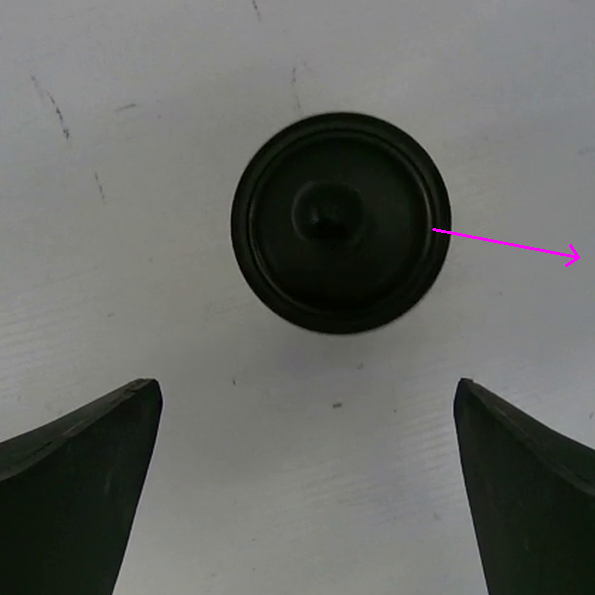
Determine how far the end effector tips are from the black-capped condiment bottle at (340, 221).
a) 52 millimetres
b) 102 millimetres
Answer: a
